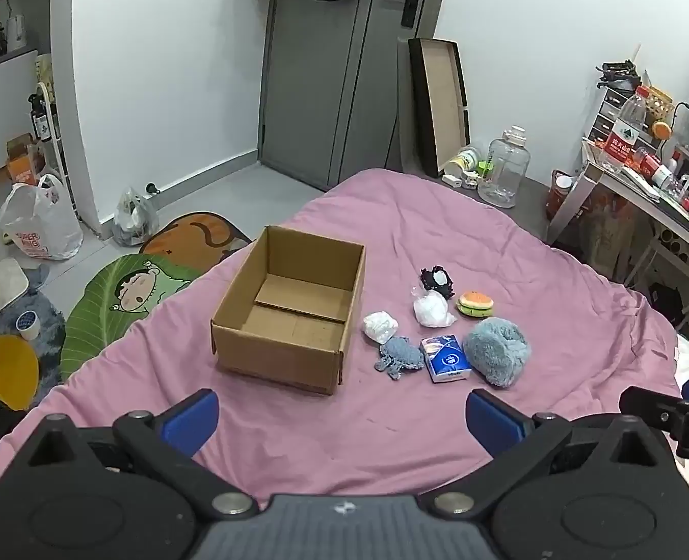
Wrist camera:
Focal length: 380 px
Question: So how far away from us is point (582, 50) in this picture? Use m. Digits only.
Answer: 0.868

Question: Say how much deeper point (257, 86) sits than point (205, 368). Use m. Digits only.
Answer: 1.167

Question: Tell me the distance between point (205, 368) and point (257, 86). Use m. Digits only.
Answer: 1.586

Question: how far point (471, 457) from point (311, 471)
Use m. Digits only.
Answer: 0.195

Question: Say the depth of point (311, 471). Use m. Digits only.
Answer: 0.392

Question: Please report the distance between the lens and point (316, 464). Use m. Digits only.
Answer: 0.399

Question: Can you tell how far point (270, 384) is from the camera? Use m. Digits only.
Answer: 0.465

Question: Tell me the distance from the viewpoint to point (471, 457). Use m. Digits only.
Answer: 0.411

